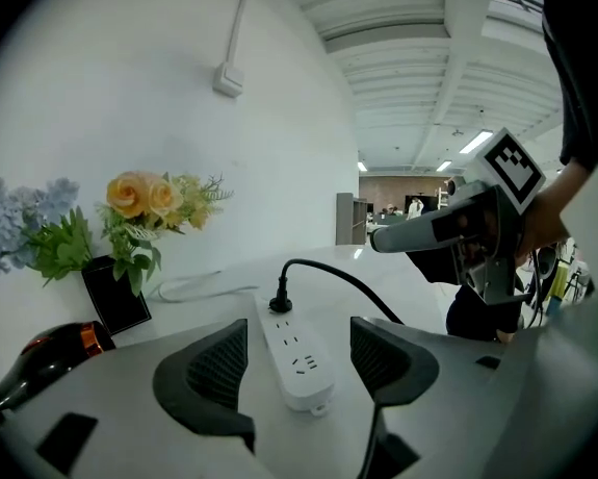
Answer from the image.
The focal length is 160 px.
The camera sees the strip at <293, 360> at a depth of 5.6 inches.
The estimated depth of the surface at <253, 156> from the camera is 20.0 inches.
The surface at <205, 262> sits 16.1 inches from the camera.
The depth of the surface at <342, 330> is 8.9 inches.
